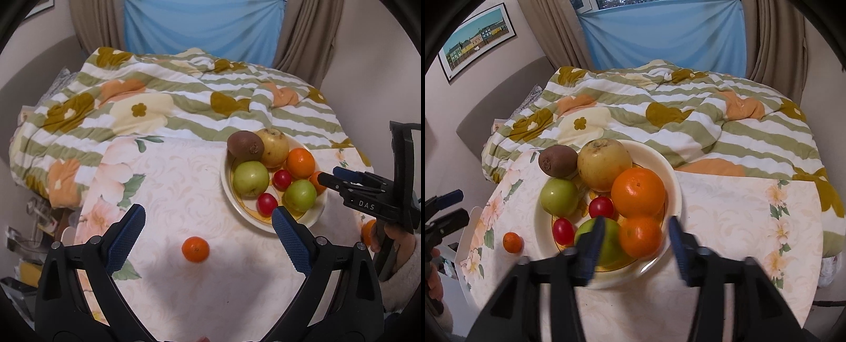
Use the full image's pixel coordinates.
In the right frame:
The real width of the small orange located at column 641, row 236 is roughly 0.040 m.
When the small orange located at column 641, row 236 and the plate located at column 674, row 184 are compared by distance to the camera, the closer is the small orange.
